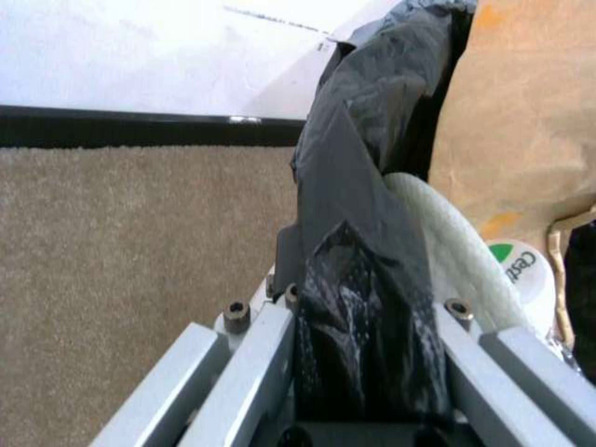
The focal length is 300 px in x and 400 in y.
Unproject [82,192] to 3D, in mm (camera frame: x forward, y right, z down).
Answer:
(403, -289, -29)

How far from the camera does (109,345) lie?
0.36m

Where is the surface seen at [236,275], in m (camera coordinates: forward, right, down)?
(0.462, -0.092, 0.061)

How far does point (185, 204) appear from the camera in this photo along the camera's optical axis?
463mm

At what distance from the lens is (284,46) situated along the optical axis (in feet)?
1.43

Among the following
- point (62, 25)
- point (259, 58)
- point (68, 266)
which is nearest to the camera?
point (62, 25)

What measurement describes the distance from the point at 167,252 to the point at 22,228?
0.17 meters

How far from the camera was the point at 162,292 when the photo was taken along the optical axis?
1.334ft

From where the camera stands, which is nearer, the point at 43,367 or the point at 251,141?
the point at 43,367

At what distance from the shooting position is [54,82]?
359 millimetres

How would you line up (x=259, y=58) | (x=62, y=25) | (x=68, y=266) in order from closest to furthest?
(x=62, y=25), (x=68, y=266), (x=259, y=58)

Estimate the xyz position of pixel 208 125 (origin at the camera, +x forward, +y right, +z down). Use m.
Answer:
(0.483, -0.142, -0.116)

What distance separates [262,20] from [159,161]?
223mm

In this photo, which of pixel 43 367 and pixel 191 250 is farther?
pixel 191 250

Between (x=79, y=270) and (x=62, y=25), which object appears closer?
(x=62, y=25)

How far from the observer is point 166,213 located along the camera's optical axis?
1.459ft

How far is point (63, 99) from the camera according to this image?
1.233ft

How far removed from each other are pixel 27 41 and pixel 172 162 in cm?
19.5

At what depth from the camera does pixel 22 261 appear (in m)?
0.35

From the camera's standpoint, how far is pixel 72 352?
13.48 inches

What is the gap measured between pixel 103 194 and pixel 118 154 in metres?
0.05

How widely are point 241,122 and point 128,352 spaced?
0.30 meters

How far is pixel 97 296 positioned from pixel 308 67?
1.254 feet
